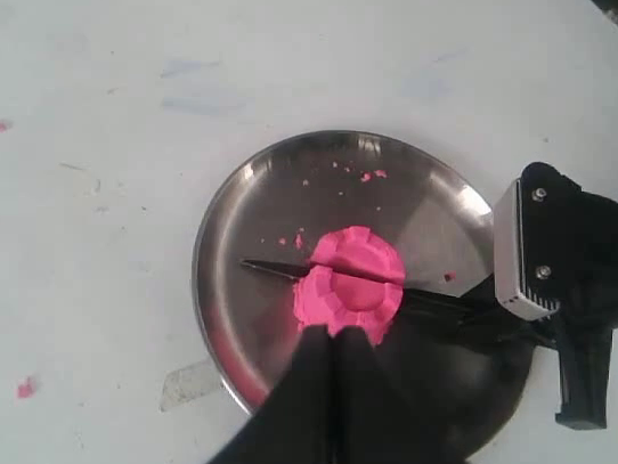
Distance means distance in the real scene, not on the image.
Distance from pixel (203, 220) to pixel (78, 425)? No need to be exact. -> approx. 15 cm
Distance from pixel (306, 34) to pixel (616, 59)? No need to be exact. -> approx. 37 cm
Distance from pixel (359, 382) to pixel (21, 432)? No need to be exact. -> approx. 30 cm
